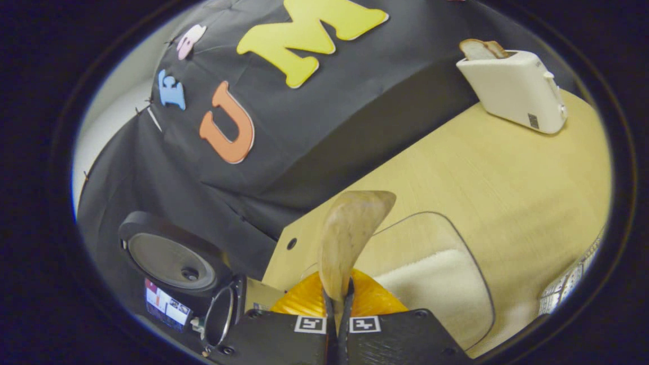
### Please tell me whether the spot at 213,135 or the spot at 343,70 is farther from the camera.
Of the spot at 213,135 and the spot at 343,70, the camera is farther from the spot at 213,135.

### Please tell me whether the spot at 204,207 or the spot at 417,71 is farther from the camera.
Of the spot at 204,207 and the spot at 417,71, the camera is farther from the spot at 204,207.

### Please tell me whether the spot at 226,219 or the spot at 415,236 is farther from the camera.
Of the spot at 226,219 and the spot at 415,236, the camera is farther from the spot at 226,219.

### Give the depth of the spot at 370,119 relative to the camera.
The picture puts the spot at 370,119 at a depth of 461 mm.

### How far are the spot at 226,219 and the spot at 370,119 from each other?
The spot at 226,219 and the spot at 370,119 are 866 mm apart.

